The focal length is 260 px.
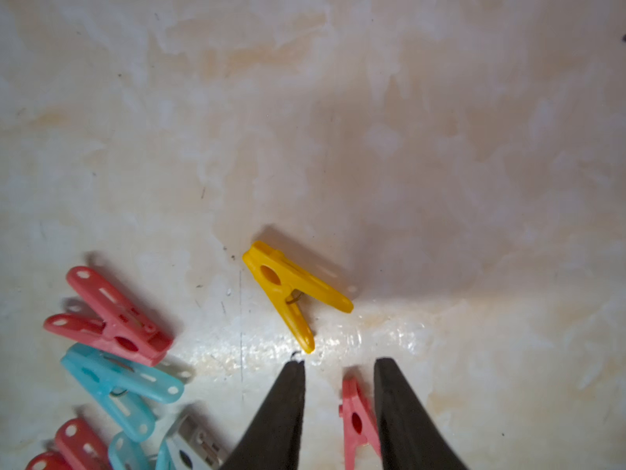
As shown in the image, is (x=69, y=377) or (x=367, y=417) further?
(x=69, y=377)

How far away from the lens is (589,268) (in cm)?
12.4

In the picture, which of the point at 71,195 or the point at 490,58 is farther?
the point at 71,195

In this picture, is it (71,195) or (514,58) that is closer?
(514,58)

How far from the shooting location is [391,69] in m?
0.12

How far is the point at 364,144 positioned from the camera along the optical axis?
0.12 metres

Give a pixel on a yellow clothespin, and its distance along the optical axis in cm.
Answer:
(284, 284), 12.5 cm

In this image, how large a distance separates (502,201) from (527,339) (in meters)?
0.07

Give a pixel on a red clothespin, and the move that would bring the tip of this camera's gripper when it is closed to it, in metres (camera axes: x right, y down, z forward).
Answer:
(355,418), offset (0.010, 0.038, 0.040)

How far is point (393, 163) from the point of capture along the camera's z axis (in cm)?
12.5

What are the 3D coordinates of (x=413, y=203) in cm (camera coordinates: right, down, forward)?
(5.1, -1.4, 12.7)

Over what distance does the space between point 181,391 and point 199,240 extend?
75mm

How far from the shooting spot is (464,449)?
14.2cm

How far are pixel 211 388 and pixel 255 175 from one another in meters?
0.11

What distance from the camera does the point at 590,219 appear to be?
121 mm

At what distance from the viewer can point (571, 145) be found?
0.12m

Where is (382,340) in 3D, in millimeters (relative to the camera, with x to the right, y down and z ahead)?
(38, 52, 137)

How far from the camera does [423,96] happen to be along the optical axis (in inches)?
4.74

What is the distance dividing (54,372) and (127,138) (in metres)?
0.12
